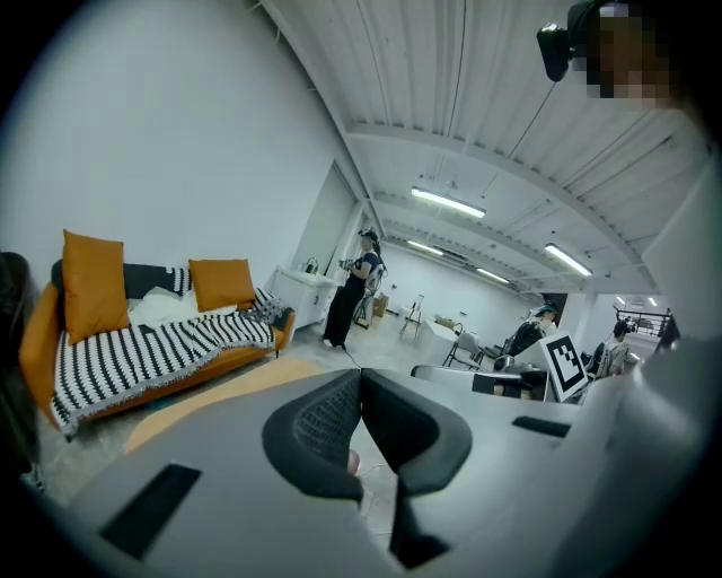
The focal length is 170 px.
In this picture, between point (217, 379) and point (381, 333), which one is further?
point (381, 333)

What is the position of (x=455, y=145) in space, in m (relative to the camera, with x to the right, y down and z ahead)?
(1.087, -1.607, 1.485)

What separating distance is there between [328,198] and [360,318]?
254.5 cm

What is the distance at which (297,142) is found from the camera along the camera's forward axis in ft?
4.843

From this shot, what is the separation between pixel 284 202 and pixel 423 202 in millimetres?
2914

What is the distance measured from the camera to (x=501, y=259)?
400.7cm

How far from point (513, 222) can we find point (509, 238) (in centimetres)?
72.3

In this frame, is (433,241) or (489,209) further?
(433,241)

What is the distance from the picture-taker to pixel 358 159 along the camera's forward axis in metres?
2.421

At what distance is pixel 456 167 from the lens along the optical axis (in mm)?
1962

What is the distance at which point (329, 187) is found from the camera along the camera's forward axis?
2.632 metres

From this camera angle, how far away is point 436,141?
154.3cm

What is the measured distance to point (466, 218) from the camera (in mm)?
3219

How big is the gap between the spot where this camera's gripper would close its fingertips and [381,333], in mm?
3920

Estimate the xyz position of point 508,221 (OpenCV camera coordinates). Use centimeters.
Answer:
(277.7, -119.0, 251.6)

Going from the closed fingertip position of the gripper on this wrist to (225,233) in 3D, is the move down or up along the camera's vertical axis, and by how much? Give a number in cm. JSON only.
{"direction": "up", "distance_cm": 50.2}

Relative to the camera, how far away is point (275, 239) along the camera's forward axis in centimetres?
183.0

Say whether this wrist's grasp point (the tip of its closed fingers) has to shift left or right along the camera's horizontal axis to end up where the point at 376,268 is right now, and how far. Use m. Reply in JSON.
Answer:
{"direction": "right", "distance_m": 0.187}

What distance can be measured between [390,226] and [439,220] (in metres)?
1.618

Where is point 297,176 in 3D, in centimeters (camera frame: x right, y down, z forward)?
(-72.6, -125.4, 172.1)

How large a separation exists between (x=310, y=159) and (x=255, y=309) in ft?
6.051

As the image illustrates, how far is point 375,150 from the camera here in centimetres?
228.5

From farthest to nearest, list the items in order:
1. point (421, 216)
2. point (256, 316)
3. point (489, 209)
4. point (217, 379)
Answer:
point (421, 216)
point (489, 209)
point (256, 316)
point (217, 379)

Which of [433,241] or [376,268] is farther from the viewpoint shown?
[433,241]

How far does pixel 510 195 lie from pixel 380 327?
3771mm

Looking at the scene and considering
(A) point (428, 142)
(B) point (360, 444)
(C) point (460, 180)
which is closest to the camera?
(B) point (360, 444)

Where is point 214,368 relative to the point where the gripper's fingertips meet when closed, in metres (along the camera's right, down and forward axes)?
(-0.865, 0.440, 0.661)
